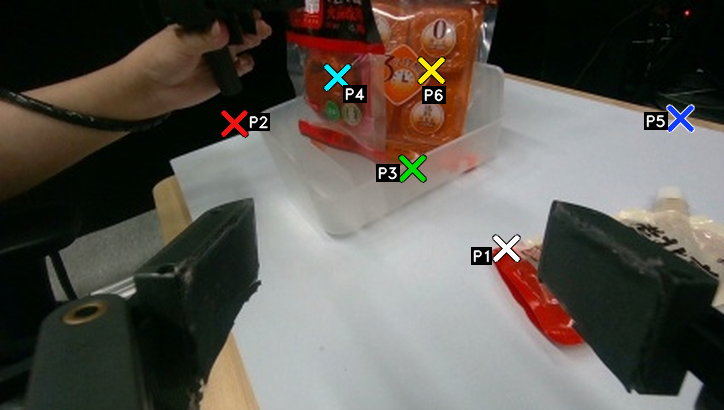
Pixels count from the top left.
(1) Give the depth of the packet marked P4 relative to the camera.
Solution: 11.8 in.
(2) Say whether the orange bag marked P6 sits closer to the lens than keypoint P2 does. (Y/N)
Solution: Y.
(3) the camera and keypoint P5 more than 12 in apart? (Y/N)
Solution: Y.
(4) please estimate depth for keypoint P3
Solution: 13.4 in.
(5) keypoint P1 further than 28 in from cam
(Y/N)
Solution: N.
